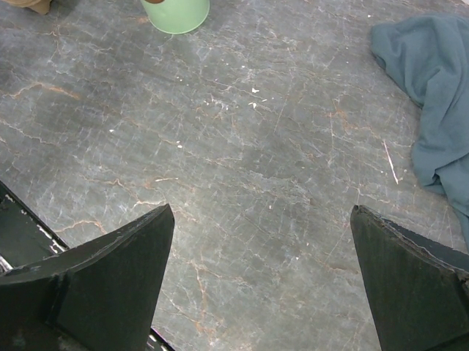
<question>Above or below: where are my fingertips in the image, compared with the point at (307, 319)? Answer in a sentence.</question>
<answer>The fingertips appear above the point at (307, 319) in the image.</answer>
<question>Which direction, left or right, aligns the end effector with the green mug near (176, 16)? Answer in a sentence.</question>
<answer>To bring the tool in line with the green mug near (176, 16), nudge it left.</answer>
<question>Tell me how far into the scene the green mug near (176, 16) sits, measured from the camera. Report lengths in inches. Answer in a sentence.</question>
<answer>The green mug near (176, 16) has a depth from the camera of 19.1 inches.</answer>
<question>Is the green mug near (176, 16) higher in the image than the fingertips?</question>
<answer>Yes.</answer>
